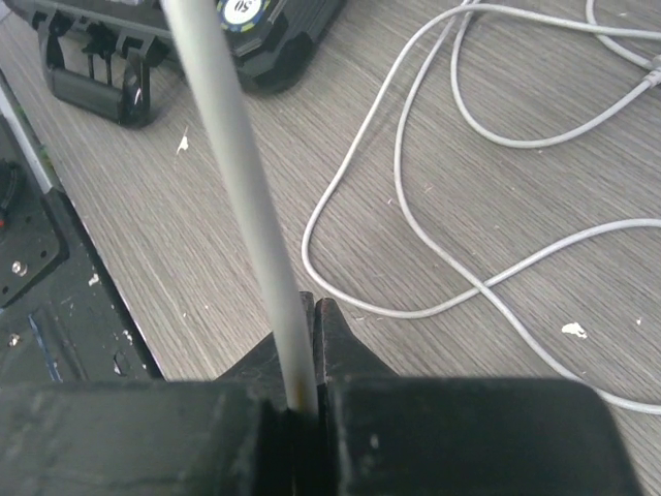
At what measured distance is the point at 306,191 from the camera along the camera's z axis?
28.5 centimetres

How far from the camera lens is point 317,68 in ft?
1.03

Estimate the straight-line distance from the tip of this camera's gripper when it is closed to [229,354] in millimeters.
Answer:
135

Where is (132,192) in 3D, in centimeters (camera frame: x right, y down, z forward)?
(-14.9, -4.2, 33.3)

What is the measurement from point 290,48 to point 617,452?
0.986ft

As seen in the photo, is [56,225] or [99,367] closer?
[99,367]

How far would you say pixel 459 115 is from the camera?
26.9 centimetres

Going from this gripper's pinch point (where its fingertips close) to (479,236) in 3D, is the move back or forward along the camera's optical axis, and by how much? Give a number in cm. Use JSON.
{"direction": "forward", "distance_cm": 9.2}

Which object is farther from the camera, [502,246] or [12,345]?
[12,345]

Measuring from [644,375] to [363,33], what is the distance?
0.26 m

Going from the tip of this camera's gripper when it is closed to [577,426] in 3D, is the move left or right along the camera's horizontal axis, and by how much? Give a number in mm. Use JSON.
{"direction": "right", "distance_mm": 24}

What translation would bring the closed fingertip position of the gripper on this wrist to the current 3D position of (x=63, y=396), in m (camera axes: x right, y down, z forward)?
(-0.015, -0.009, -0.116)

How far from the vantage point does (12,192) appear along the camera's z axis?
350 mm

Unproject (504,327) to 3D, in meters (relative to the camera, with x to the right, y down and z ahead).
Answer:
(0.087, 0.039, 0.223)

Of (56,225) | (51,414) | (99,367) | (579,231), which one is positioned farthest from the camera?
(56,225)

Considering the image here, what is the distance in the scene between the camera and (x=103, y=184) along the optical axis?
34.6 centimetres

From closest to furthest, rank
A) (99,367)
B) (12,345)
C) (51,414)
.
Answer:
(51,414)
(99,367)
(12,345)

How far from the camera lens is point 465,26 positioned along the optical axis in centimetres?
28.5

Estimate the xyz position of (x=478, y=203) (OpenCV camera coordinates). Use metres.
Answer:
(0.082, -0.025, 0.248)

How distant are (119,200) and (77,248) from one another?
0.05m

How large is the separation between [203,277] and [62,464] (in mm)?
266

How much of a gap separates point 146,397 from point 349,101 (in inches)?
11.29

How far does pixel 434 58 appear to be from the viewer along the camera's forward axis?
11.30 inches

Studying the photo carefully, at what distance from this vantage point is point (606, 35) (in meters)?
0.25

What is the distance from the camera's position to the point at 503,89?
265mm

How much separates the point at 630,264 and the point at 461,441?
22.7cm

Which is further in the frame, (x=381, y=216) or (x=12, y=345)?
(x=12, y=345)
